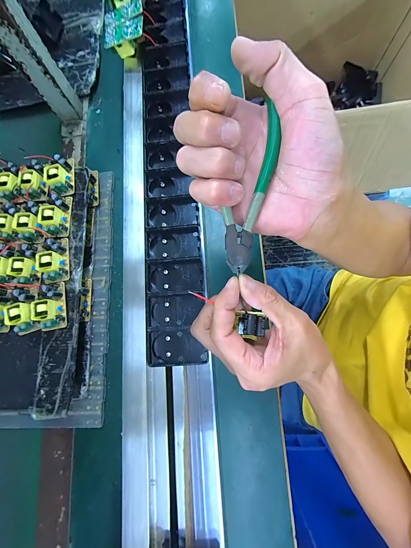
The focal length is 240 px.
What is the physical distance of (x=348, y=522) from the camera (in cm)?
39.7

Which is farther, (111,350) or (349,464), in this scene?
(111,350)

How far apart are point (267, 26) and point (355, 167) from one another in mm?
458

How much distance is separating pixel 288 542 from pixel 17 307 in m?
0.462

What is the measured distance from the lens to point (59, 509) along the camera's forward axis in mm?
311

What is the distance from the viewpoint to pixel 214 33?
1.632ft

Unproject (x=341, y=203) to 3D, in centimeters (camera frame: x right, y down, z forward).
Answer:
(10.3, -5.3, 18.1)

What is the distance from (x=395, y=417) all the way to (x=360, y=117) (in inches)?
19.63

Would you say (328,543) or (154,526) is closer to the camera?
(154,526)

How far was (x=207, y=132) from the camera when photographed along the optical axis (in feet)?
0.508

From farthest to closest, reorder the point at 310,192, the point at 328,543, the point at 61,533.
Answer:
1. the point at 328,543
2. the point at 61,533
3. the point at 310,192

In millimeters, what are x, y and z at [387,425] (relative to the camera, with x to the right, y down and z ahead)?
(227, 189, 292)

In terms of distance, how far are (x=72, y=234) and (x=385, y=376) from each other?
1.577 feet

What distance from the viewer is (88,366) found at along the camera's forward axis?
338 millimetres

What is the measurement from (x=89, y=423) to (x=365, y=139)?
70.6 cm

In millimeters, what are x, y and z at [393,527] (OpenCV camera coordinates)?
(192, 259, 237)

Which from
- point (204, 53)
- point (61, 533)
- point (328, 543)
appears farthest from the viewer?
point (204, 53)

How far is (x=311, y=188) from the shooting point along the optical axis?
0.170m

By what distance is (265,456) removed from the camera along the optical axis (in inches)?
12.37

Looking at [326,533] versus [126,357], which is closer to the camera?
[126,357]

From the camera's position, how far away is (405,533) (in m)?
0.231

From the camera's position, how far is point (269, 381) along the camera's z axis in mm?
187

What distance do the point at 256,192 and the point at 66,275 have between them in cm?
28.6
